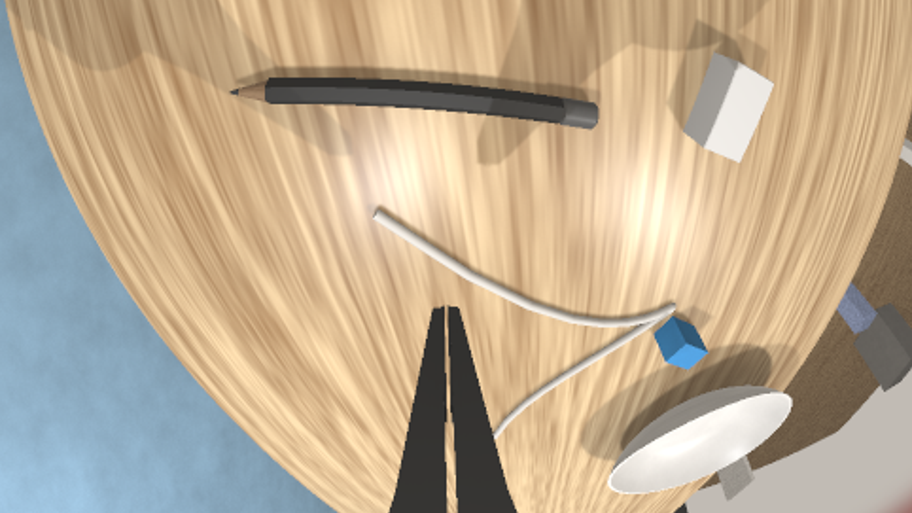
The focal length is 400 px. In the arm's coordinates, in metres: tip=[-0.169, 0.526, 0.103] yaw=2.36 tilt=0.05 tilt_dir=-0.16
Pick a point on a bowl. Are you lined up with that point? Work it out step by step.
Bowl: at (699, 438)
Where the gripper would land: (448, 219)
Gap right in the picture: about 0.255 m
Gap up in the picture: about -0.261 m
Picture right, in the arm's axes = (cos(yaw), sin(yaw)) = (cos(2.36), sin(2.36)) = (-0.710, 0.704)
Picture up, in the arm's axes = (-sin(yaw), cos(yaw)) = (-0.704, -0.710)
Move = gap right * picture right + gap up * picture up = 0.255 * (-0.710, 0.704) + (-0.261) * (-0.704, -0.710) = (0.003, 0.365) m
Goal = tip + move = (-0.169, 0.526) + (0.003, 0.365) = (-0.166, 0.891) m
Distance to move = sqrt(0.003^2 + 0.365^2) = 0.365 m
Lined up (within 0.02 m)? 0.365 >= 0.02, so no
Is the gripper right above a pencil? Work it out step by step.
Pencil: at (424, 97)
Where the gripper would land: (448, 219)
Gap right in the picture: about -0.008 m
Gap up in the picture: about 0.059 m
Picture right, in the arm's axes = (cos(yaw), sin(yaw)) = (cos(2.36), sin(2.36)) = (-0.710, 0.704)
Picture up, in the arm's axes = (-sin(yaw), cos(yaw)) = (-0.704, -0.710)
Move = gap right * picture right + gap up * picture up = -0.008 * (-0.710, 0.704) + 0.059 * (-0.704, -0.710) = (-0.036, -0.048) m
Goal = tip + move = (-0.169, 0.526) + (-0.036, -0.048) = (-0.205, 0.478) m
Distance to move = sqrt((-0.036)^2 + (-0.048)^2) = 0.060 m
Lined up (within 0.02 m)? 0.060 >= 0.02, so no
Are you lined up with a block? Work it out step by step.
Block: at (727, 106)
Where the gripper would land: (448, 219)
Gap right in the picture: about 0.111 m
Gap up in the picture: about 0.065 m
Picture right, in the arm's axes = (cos(yaw), sin(yaw)) = (cos(2.36), sin(2.36)) = (-0.710, 0.704)
Picture up, in the arm's axes = (-sin(yaw), cos(yaw)) = (-0.704, -0.710)
Move = gap right * picture right + gap up * picture up = 0.111 * (-0.710, 0.704) + 0.065 * (-0.704, -0.710) = (-0.125, 0.032) m
Goal = tip + move = (-0.169, 0.526) + (-0.125, 0.032) = (-0.294, 0.558) m
Distance to move = sqrt((-0.125)^2 + 0.032^2) = 0.129 m
Lined up (within 0.02 m)? 0.129 >= 0.02, so no
